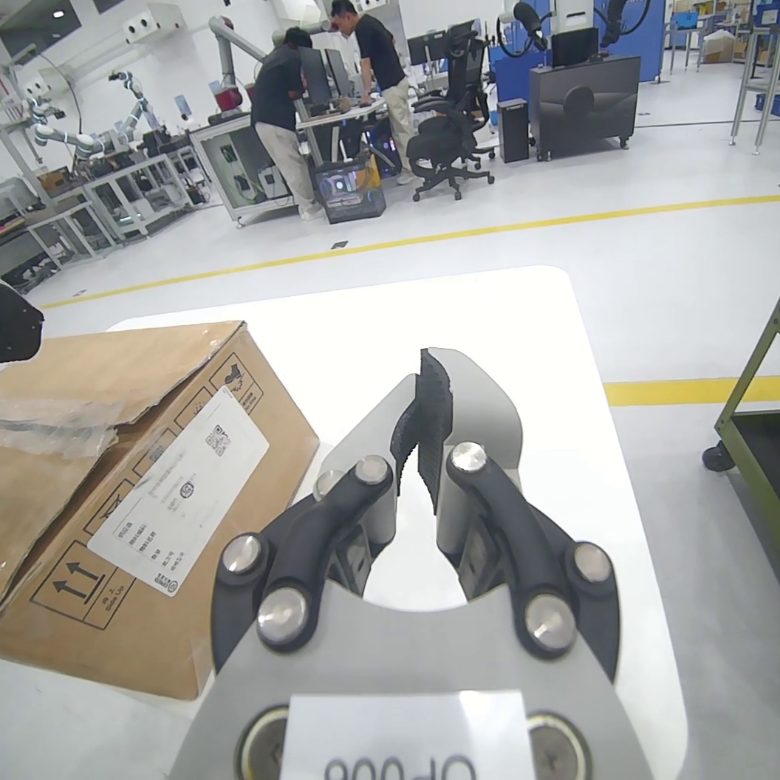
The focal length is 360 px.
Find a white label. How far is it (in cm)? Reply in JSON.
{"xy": [160, 529], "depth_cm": 22.3}
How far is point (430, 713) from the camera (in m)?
0.048
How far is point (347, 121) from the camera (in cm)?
276.2
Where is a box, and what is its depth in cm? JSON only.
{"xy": [74, 431], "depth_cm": 21.6}
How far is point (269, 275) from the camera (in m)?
2.393
